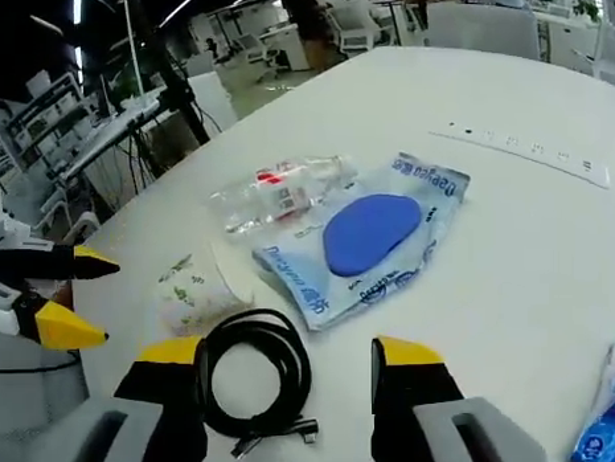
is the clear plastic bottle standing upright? No, it's on its side
I'd like the distance from the camera to pixel (320, 122). approx. 495 millimetres
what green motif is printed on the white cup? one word Leaves
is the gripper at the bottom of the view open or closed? It's open, with its two yellow-tipped fingers spread well apart.
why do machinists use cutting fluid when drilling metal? It cools and lubricates the cut, so the drill bit lasts longer.
